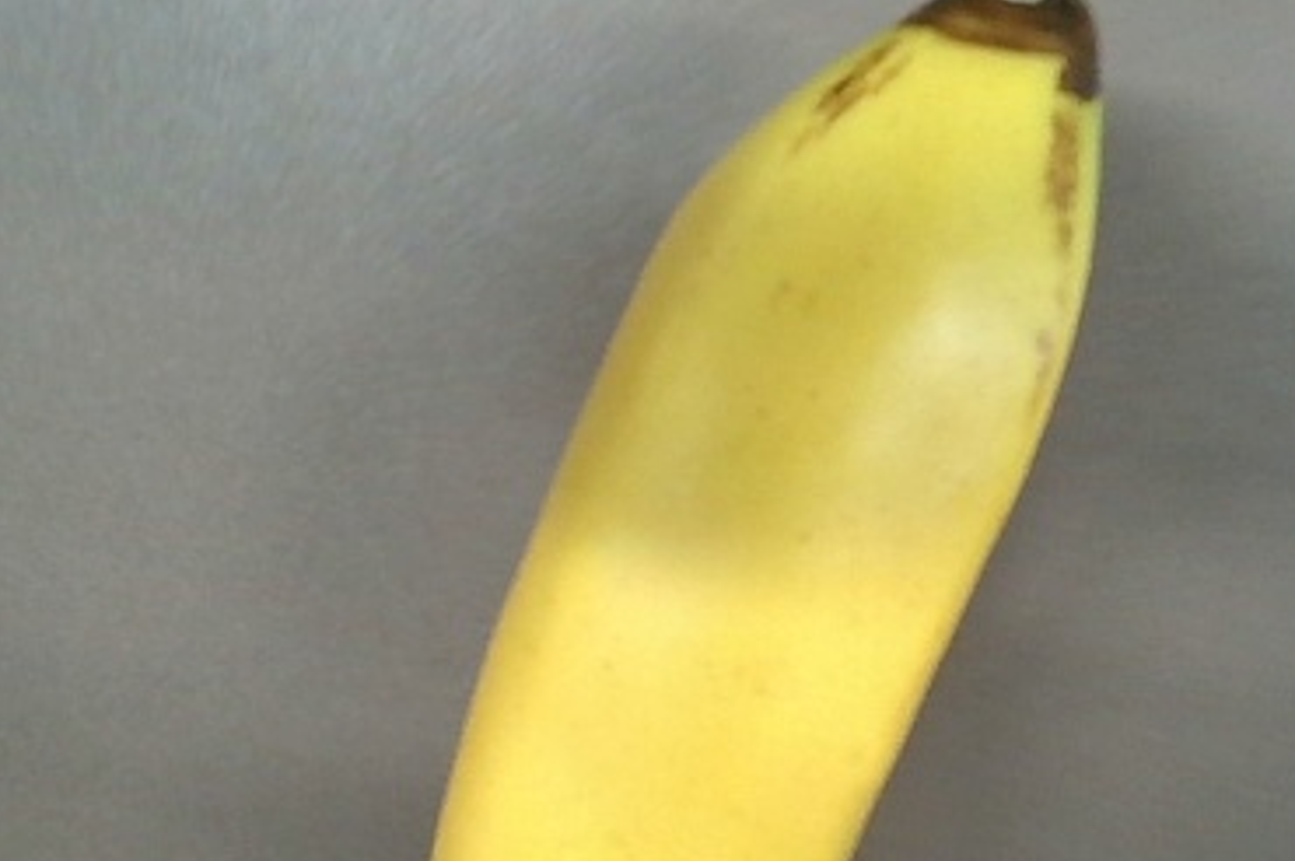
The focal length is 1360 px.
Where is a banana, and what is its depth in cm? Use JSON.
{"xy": [817, 411], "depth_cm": 10.5}
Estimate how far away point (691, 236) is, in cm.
11.3
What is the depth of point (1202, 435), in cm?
16.1
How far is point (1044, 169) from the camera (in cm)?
10.3
